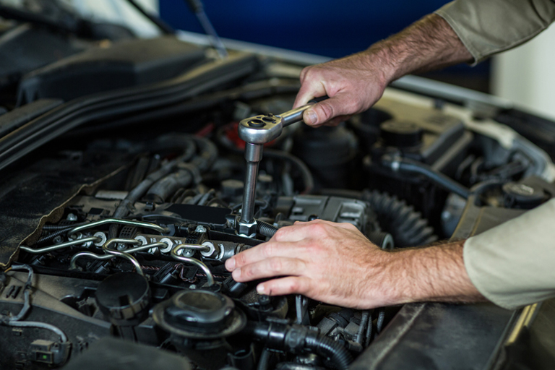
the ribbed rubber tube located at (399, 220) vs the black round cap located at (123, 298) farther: the ribbed rubber tube
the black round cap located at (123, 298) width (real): 0.05 m
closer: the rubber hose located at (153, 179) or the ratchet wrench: the ratchet wrench
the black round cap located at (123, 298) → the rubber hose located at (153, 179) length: 0.26 m
